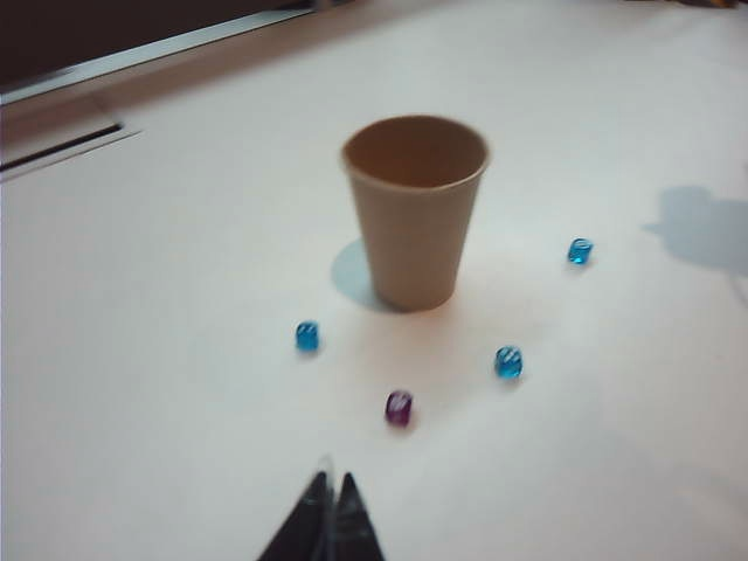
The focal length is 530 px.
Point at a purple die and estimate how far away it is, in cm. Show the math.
Position in the image: (401, 400)
Edges: (395, 425), (401, 390)
Span in the image = sqrt((401 - 395)^2 + (425 - 390)^2) = 36 px
Real span: about 1.7 cm
Distance from the camera = focal length * real span / span in the image = 530 * 1.7 / 36 = 25.0 cm
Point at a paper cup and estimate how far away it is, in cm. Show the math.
Position in the image: (414, 166)
Edges: (406, 115), (449, 297)
Span in the image = sqrt((449 - 406)^2 + (297 - 115)^2) = 187 px
Real span: about 10.9 cm
Distance from the camera = focal length * real span / span in the image = 530 * 10.9 / 187 = 30.9 cm
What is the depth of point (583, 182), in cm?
40.6
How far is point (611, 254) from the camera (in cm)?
34.7
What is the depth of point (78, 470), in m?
0.256
